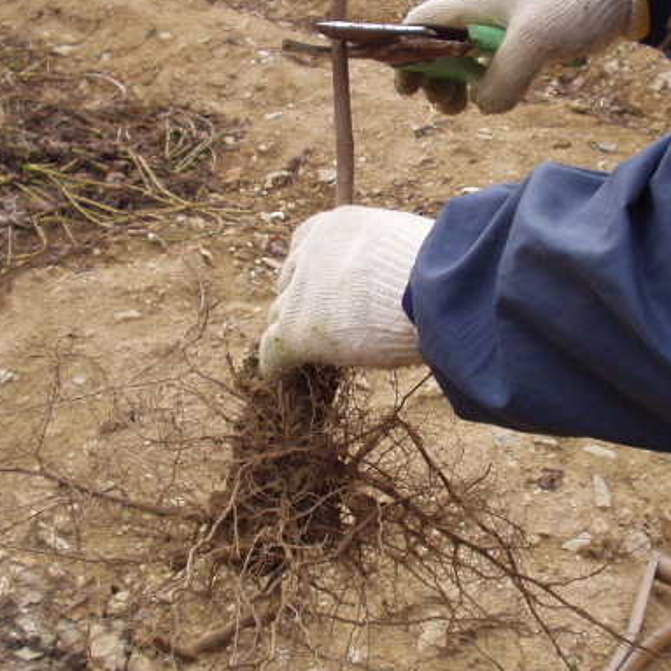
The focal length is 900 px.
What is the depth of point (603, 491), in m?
2.219
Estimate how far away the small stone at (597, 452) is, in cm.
234.0
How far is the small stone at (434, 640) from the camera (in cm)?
190.6
